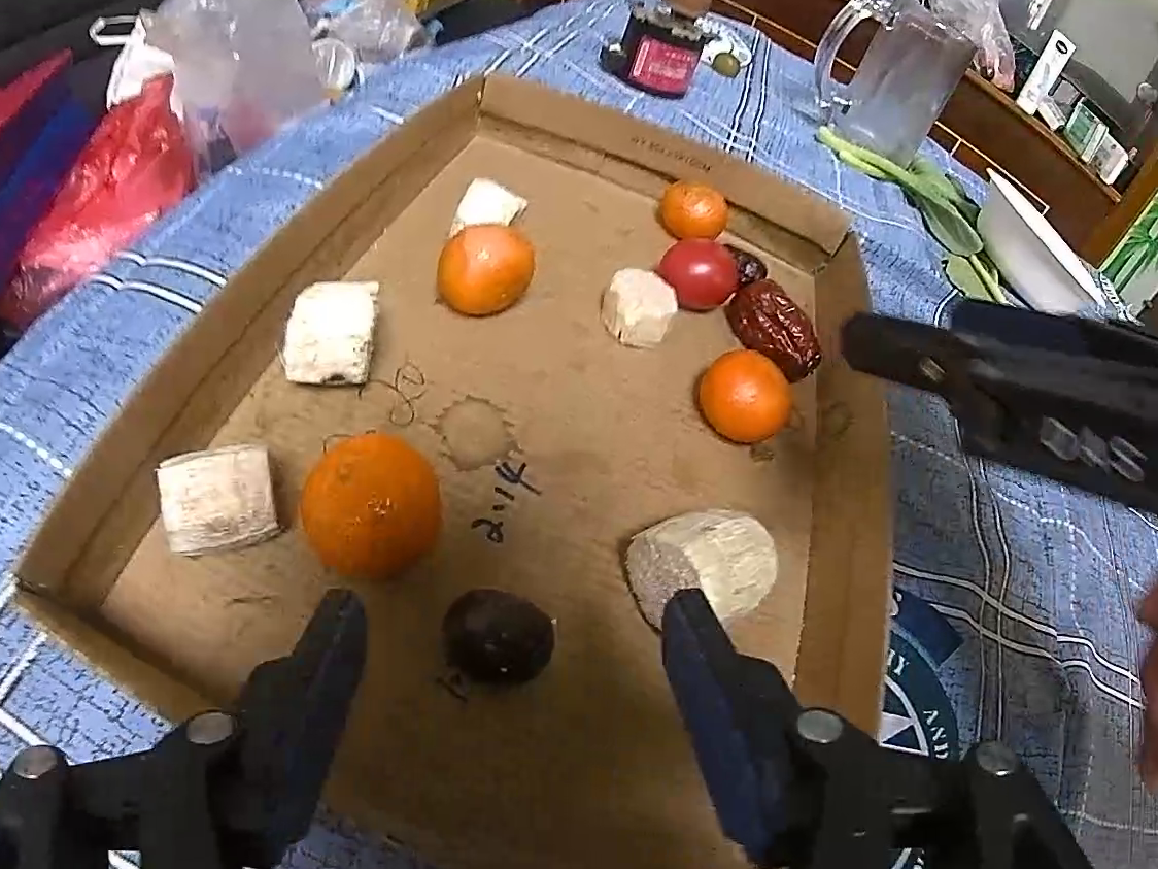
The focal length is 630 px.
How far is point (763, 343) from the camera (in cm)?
23.9
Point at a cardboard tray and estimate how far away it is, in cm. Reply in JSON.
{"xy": [560, 786], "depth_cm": 14.1}
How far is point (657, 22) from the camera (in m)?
0.358
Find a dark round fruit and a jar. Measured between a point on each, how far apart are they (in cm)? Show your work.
Dark round fruit: at (498, 636), depth ≈ 14.1 cm
Jar: at (658, 55), depth ≈ 37.1 cm
Difference in the image plane ≈ 32.4 cm
Depth difference = 37.1 − 14.1 = 23.0 cm
Straight-line distance = √(difference in the image plane² + depth difference²) = √(32.4² + 23.0²) = 39.7 cm
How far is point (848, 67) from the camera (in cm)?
78.9
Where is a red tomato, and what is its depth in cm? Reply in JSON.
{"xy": [699, 269], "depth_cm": 23.8}
